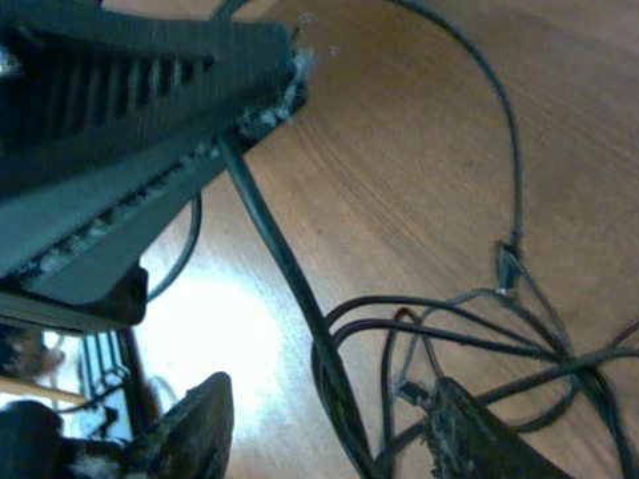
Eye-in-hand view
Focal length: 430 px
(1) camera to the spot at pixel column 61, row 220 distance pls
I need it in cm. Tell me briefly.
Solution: About 9.1 cm from the camera.
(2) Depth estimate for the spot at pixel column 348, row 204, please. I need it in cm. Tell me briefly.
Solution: Depth: 46.1 cm.
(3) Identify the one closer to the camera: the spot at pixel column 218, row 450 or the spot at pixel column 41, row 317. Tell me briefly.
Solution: Pretty sure it's the spot at pixel column 218, row 450.
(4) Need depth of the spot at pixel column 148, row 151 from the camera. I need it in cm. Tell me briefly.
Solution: I'd estimate 8.7 cm.
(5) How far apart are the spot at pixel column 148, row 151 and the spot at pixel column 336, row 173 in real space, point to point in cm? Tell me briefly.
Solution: It's about 41.3 cm.
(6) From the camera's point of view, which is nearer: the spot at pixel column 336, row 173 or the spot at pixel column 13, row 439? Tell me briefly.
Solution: The spot at pixel column 13, row 439 sits closer.
